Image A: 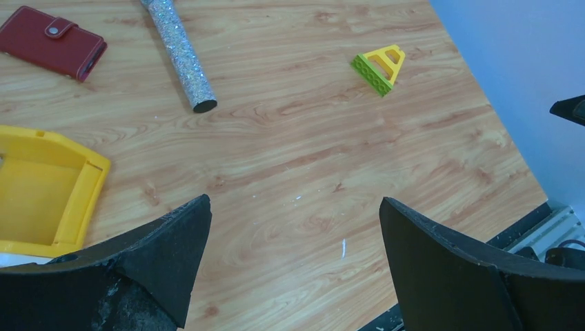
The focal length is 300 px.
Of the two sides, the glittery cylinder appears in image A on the left.
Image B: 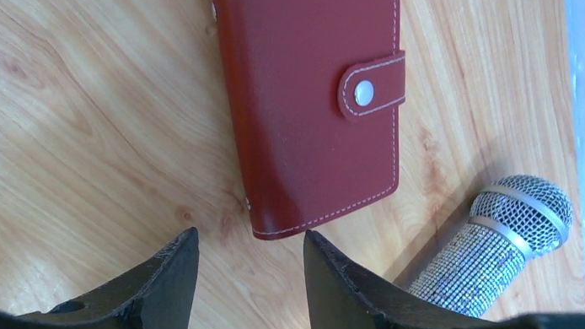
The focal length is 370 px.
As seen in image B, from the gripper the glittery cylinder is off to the right.
